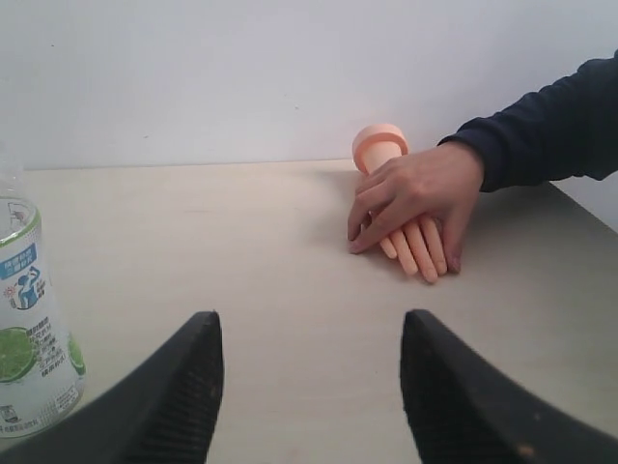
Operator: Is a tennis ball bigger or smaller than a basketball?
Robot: A tennis ball is much smaller than a basketball.
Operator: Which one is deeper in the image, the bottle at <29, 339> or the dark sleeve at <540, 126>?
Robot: dark sleeve
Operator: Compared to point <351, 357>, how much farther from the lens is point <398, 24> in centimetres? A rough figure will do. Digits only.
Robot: 26
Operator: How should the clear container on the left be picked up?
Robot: Grip it gently around its sides and keep it upright.
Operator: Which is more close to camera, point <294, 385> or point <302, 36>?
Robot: point <294, 385>
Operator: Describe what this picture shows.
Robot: A person in a dark sleeve rests a hand on a pale, hand-shaped object on a light tabletop, with a clear printed container at the left and two dark gripper fingers in the foreground.
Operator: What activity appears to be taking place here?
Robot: placing or picking up a model hand
